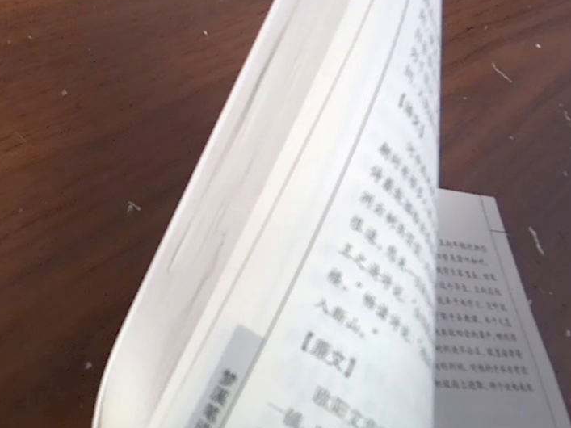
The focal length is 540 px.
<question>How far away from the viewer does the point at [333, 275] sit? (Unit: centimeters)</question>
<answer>12.8 cm.</answer>
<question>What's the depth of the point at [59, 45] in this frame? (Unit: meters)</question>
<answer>0.186 m.</answer>
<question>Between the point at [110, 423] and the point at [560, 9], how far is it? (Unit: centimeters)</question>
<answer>35.4 cm.</answer>
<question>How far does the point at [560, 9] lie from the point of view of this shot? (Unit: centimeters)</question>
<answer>36.9 cm.</answer>
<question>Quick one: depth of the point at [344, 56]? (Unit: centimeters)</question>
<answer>13.6 cm.</answer>
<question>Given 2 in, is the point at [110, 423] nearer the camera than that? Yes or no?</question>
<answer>No.</answer>
